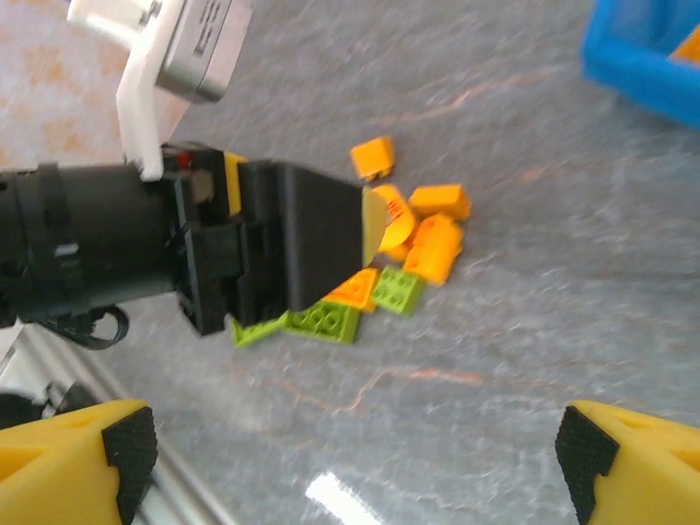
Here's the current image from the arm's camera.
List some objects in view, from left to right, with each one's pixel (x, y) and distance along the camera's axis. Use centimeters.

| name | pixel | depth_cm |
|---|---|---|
| orange toy block | [374, 159] | 40.3 |
| green toy block | [397, 291] | 34.2 |
| orange toy block | [438, 240] | 32.6 |
| orange toy block | [452, 200] | 33.4 |
| blue plastic bin | [628, 45] | 28.2 |

